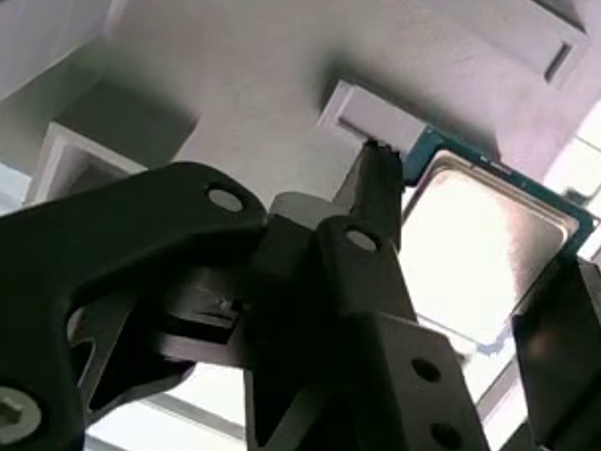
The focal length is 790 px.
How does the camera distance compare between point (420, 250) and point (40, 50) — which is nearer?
point (420, 250)

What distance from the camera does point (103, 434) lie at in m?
0.349

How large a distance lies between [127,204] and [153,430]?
0.256 metres

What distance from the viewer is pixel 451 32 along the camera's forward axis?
23.9cm

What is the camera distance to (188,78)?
26.0cm

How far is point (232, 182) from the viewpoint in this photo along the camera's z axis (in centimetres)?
12.4

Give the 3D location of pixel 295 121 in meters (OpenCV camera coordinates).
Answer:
(-0.001, -0.033, 0.261)

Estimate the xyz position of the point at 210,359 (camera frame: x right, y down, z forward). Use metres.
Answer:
(-0.013, 0.020, 0.121)

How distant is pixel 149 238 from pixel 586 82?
0.181m

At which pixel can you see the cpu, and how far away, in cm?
(487,246), 14.7 cm

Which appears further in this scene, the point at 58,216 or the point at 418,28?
the point at 418,28

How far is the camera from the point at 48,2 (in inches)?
7.68

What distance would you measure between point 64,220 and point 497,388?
243 mm

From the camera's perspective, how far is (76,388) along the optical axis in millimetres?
78

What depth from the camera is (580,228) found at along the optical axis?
5.71 inches

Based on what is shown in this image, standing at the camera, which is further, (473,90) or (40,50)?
(473,90)

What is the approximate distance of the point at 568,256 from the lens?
14.6cm

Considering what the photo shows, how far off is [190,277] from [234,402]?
0.759 ft
